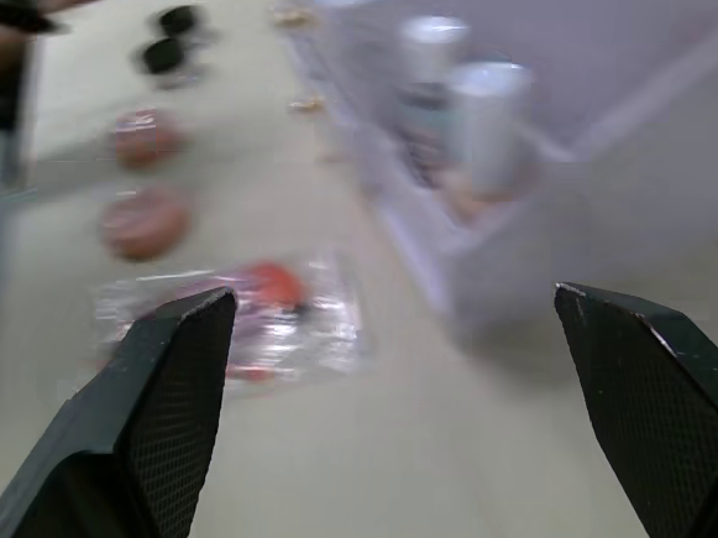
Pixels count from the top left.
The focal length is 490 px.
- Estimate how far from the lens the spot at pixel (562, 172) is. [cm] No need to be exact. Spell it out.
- Seventeen centimetres
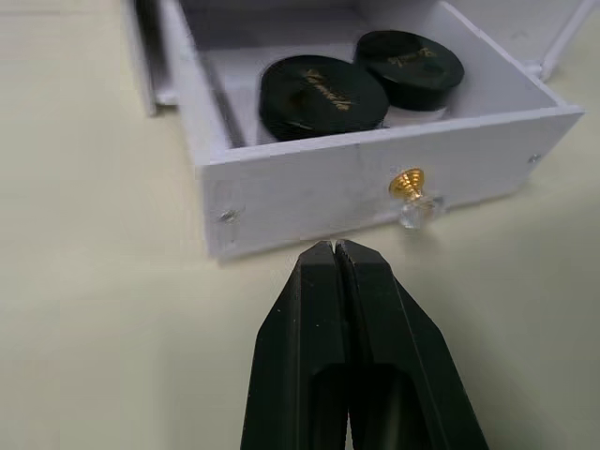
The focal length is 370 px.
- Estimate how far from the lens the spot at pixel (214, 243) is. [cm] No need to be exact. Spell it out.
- Thirteen centimetres
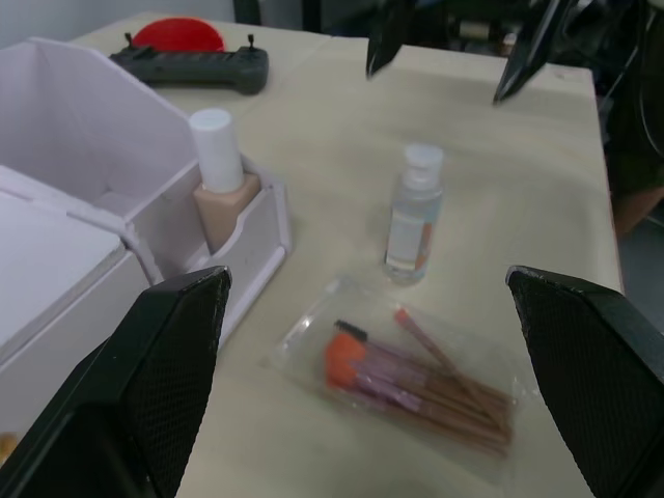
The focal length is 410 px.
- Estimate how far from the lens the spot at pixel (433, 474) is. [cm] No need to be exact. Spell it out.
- Twenty centimetres
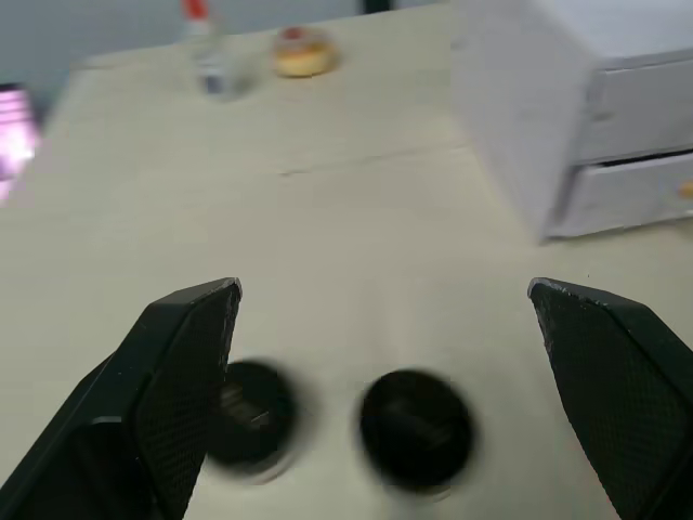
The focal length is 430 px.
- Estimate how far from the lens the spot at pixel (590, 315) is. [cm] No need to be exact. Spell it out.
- Eight centimetres
